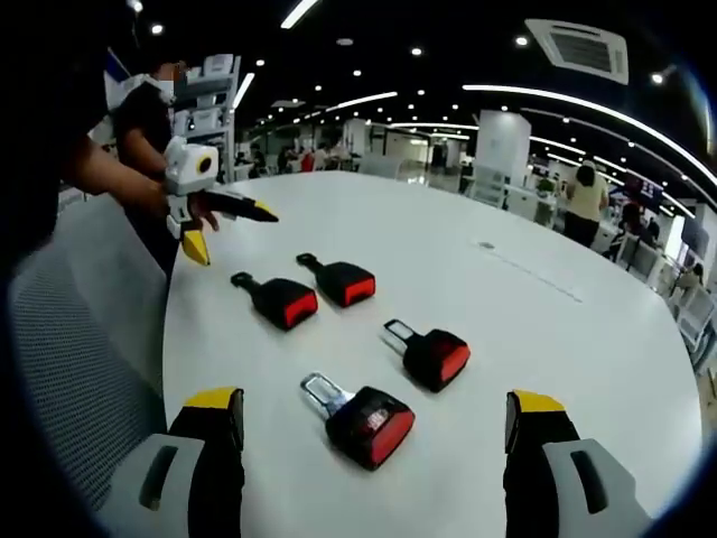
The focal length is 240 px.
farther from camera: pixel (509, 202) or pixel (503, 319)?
Pixel (509, 202)
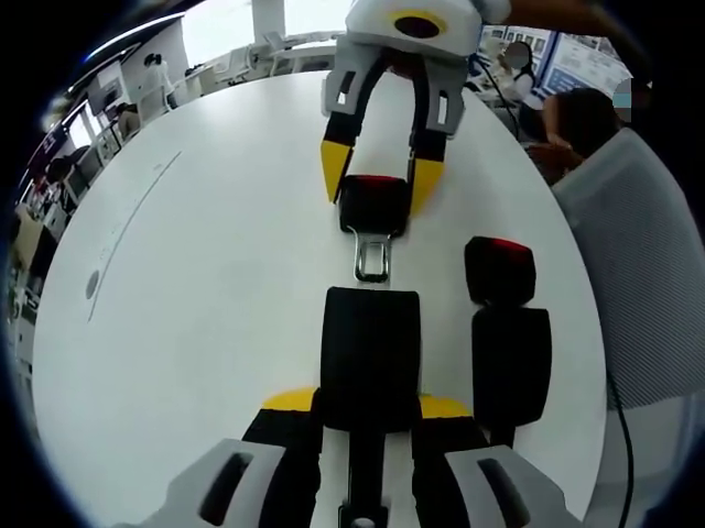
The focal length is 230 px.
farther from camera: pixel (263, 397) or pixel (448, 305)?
Pixel (448, 305)
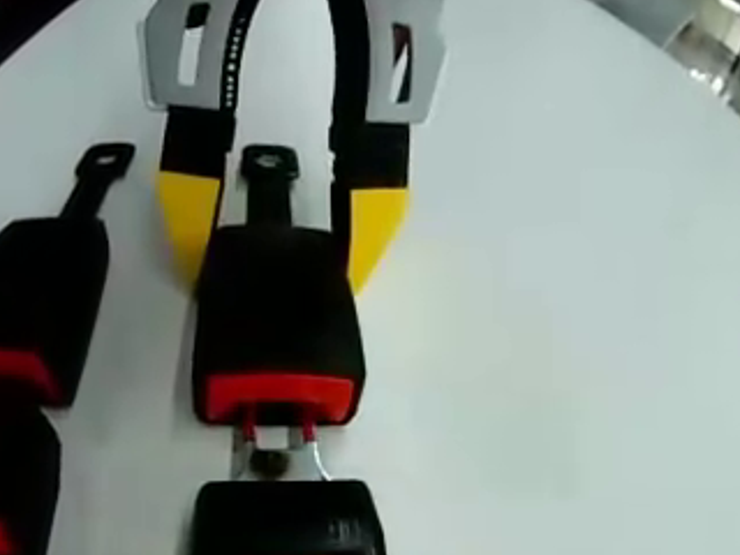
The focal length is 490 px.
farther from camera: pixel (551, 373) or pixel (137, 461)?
Pixel (551, 373)
